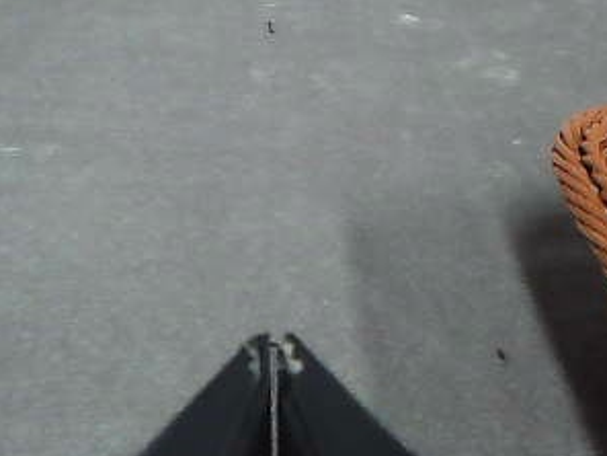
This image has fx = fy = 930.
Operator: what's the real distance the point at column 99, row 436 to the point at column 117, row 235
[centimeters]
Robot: 9.7
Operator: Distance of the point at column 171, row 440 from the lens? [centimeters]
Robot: 9.9
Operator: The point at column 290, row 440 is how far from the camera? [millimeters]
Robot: 108
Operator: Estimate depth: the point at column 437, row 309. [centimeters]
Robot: 32.1
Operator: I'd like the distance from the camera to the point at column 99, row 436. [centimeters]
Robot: 27.2
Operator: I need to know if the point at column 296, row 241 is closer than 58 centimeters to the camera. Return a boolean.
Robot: True
